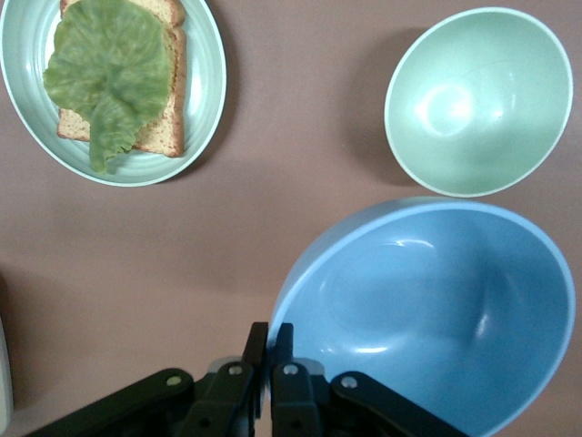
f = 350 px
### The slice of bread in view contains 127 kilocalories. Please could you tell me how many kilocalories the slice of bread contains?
The slice of bread contains 127 kilocalories.

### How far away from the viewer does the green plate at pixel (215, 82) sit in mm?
309

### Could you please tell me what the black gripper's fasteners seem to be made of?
The fasteners seem to be made of metal.

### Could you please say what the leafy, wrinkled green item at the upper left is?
A lettuce leaf

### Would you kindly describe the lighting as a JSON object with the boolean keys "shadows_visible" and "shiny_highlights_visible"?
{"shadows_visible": true, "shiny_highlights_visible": true}

